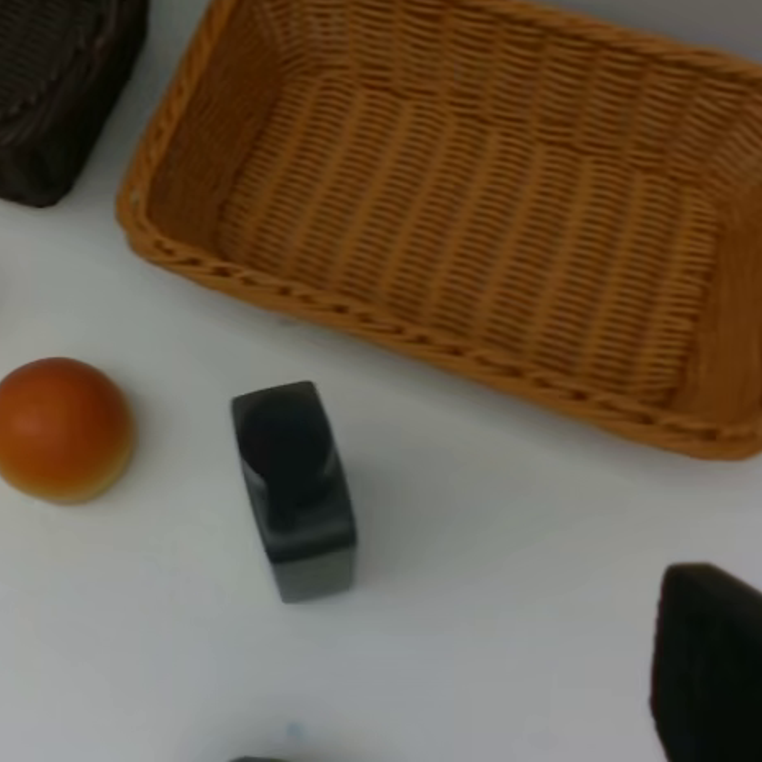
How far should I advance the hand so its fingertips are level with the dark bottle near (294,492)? The axial distance from the jaws to the dark bottle near (294,492) is 190 mm.
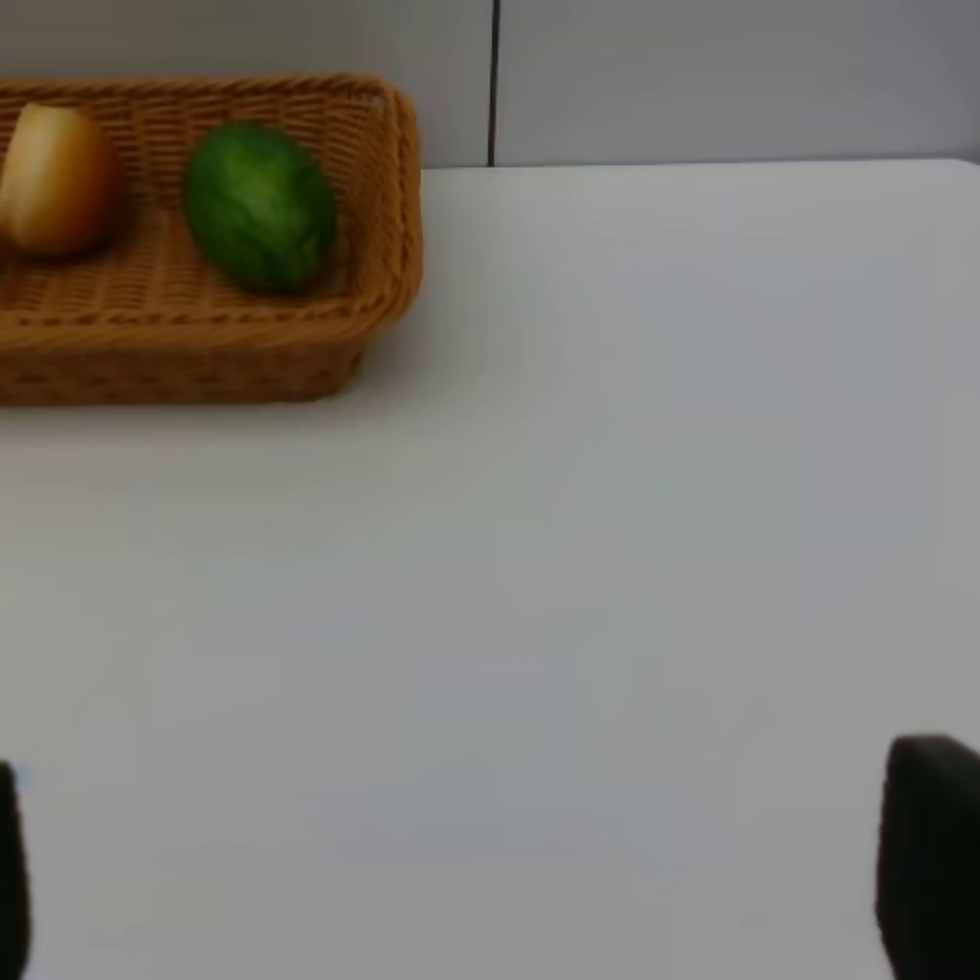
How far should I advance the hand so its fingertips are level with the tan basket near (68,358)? The axial distance from the jaws to the tan basket near (68,358) is 394 mm.
